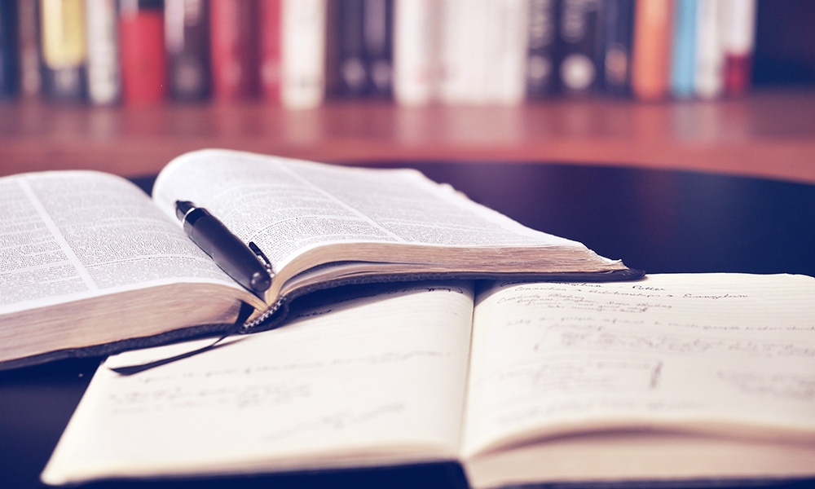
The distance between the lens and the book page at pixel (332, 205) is 555 mm.
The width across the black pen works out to 14 mm.
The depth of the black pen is 505 mm.
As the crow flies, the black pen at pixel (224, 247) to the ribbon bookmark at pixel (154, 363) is 71 mm.
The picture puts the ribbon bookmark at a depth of 453 mm.
